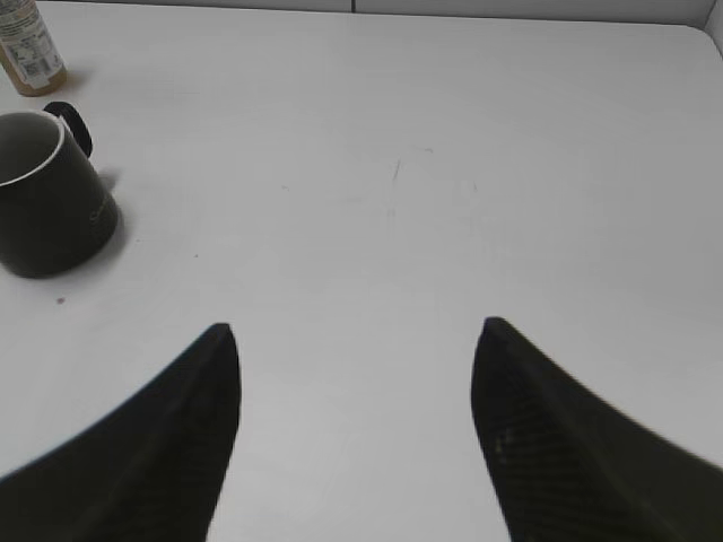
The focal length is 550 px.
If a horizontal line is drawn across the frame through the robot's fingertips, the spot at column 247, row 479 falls below it.
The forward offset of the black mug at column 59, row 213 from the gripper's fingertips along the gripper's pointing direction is 25.9 centimetres.
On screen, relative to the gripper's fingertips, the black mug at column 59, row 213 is higher.
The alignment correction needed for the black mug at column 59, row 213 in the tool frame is 19.7 centimetres to the left and 6.0 centimetres down.
